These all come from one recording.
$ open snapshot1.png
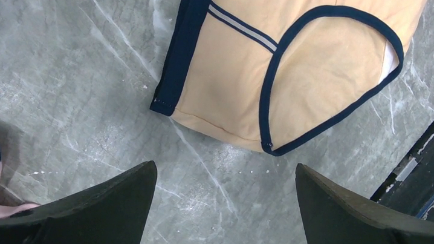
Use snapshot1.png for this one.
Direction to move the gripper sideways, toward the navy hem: right.
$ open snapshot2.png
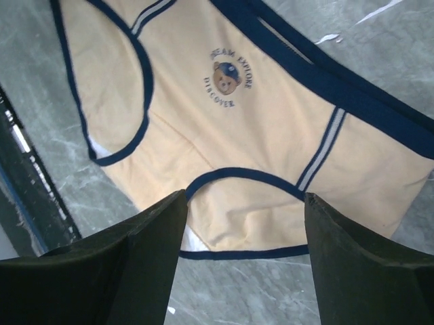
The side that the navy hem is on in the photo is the right.
